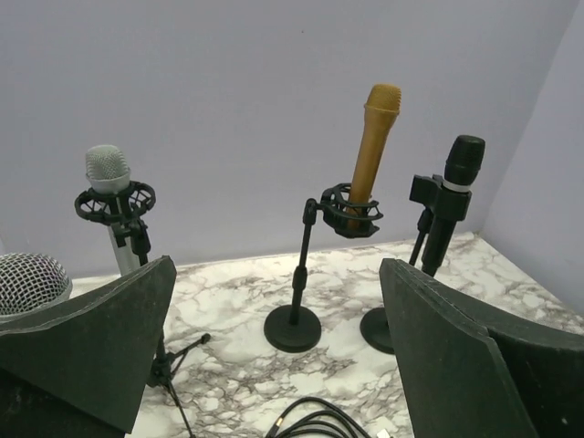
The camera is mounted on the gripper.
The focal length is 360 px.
Suppose a fan blew on the gold microphone from the side that faces the centre of the picture. Which way would it get pushed, right or left?
right
If the robot was trying to centre the shock-mount stand at pixel (120, 210), did its aim overshoot to the right?
yes
To push the gold microphone off the farther of the photo's left and right edges, which side of it do I poke, right or left?
right
